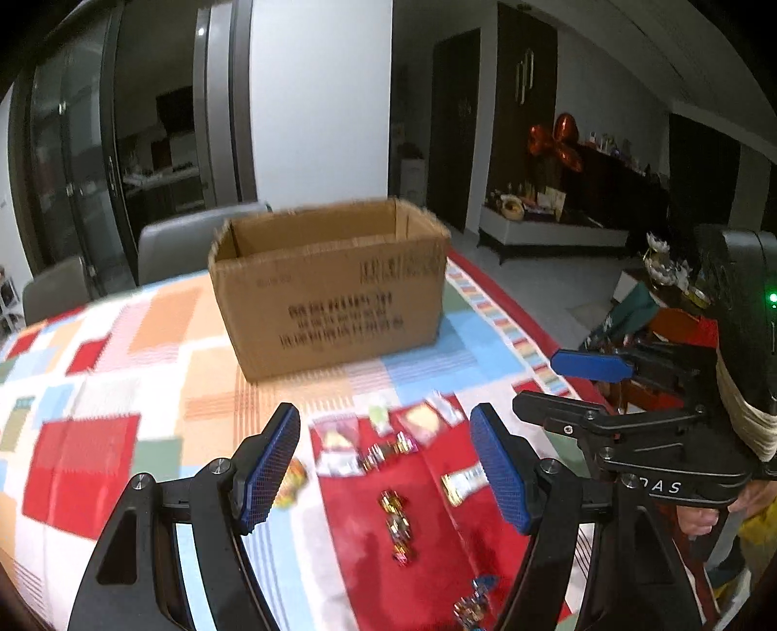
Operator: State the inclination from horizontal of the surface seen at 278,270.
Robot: About 89°
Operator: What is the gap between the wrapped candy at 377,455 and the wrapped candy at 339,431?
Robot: About 1.1 cm
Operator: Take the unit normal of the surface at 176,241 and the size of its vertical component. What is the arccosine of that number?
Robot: About 59°
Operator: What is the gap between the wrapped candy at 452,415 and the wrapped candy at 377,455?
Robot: About 4.5 cm
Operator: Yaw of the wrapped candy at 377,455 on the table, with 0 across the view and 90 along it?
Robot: About 27°
